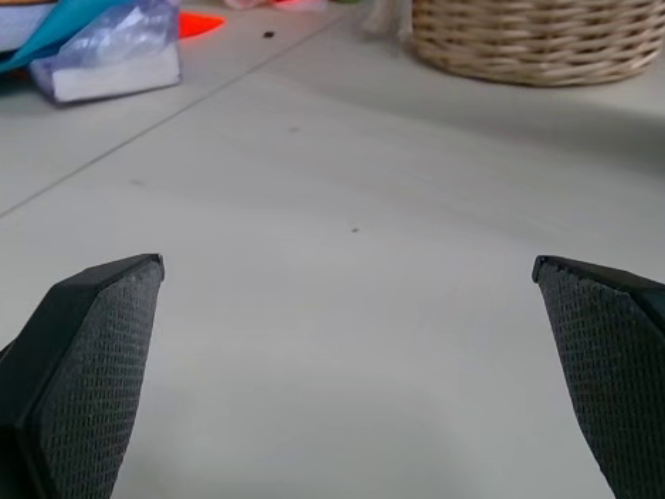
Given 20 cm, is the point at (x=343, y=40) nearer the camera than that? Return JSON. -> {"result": false}
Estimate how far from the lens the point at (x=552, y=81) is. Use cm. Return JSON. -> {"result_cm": 39.7}
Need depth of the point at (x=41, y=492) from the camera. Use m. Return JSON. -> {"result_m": 0.060}
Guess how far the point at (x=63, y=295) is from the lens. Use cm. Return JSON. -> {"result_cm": 7.3}
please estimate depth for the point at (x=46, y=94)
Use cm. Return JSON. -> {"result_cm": 39.0}
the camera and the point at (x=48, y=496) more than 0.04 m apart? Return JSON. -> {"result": true}
